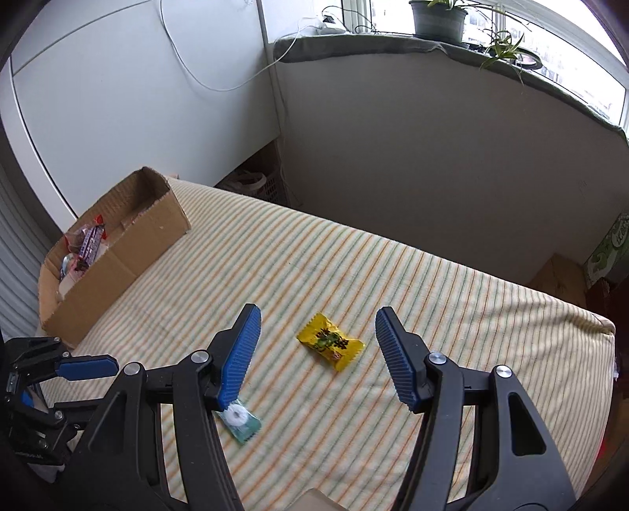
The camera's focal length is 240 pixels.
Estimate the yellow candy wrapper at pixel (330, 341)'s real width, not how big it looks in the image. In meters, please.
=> 0.025 meters
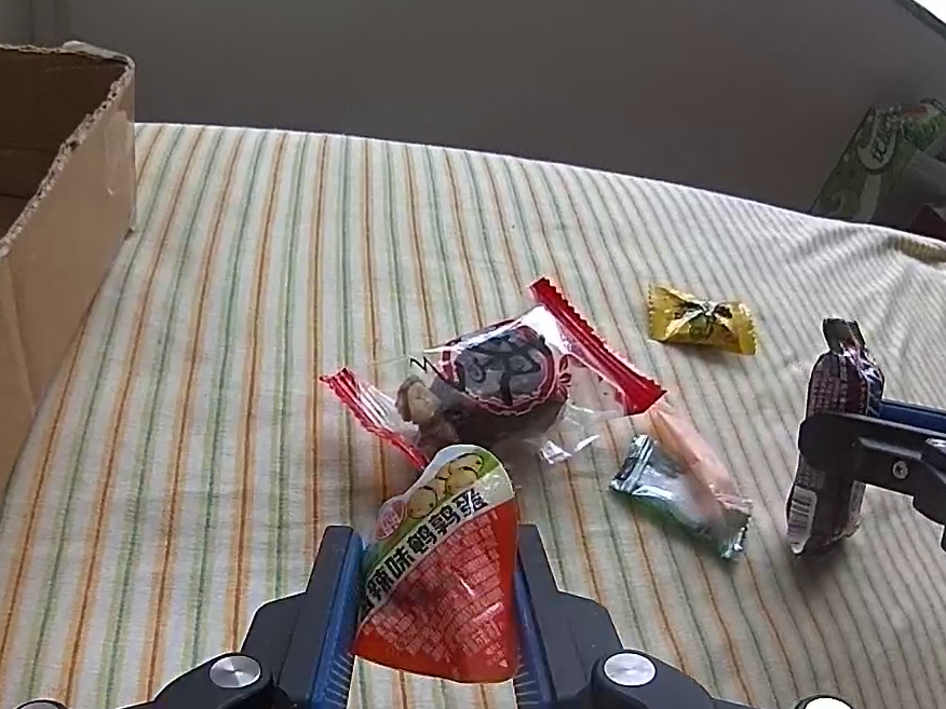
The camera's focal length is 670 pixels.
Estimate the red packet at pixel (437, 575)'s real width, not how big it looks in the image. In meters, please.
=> 0.025 meters
